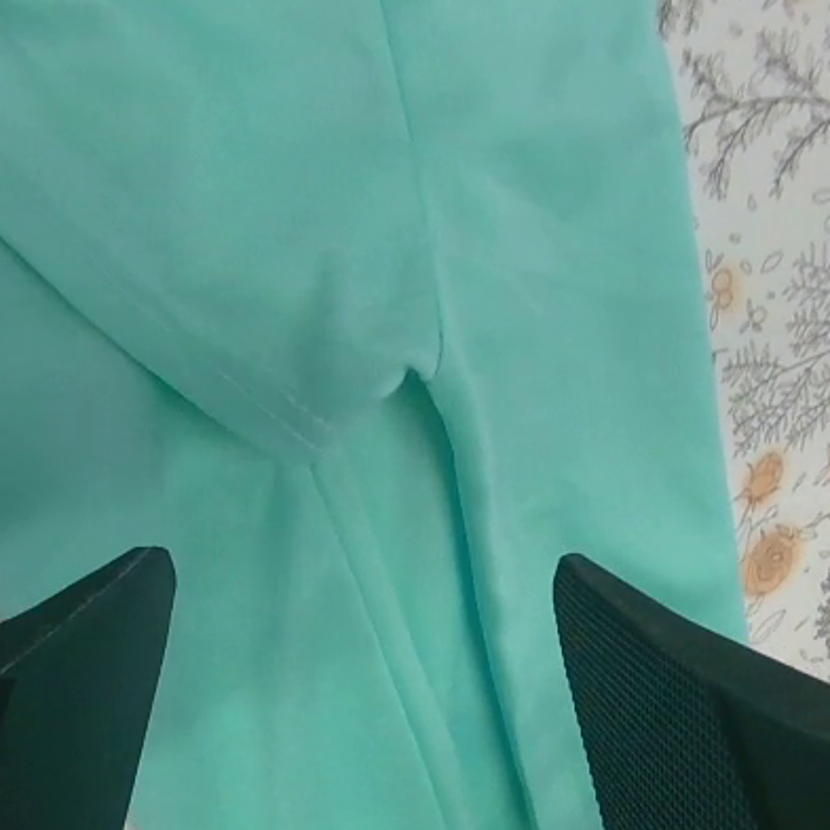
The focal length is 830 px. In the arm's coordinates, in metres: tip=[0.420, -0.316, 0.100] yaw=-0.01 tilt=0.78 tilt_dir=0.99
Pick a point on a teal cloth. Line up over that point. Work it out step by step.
Teal cloth: pixel (279, 271)
Going straight down, the gripper lands at: (216, 474)
Offset right in the image ≈ 0.016 m
Offset up in the image ≈ 0.052 m
Image right, in the arm's axes = (cos(yaw), sin(yaw)) = (cos(-0.01), sin(-0.01)) = (1.000, -0.010)
Image up, in the arm's axes = (-sin(yaw), cos(yaw)) = (0.010, 1.000)
Move = offset right × image right + offset up × image up = 0.016 × (1.000, -0.010) + 0.052 × (0.010, 1.000) = (0.017, 0.052) m
Goal = tip + move = (0.420, -0.316) + (0.017, 0.052) = (0.437, -0.264) m
Distance to move = √(0.017² + 0.052²) = 0.055 m
Lined up to begin with (within 0.02 m)? 0.055 ≥ 0.02, so no
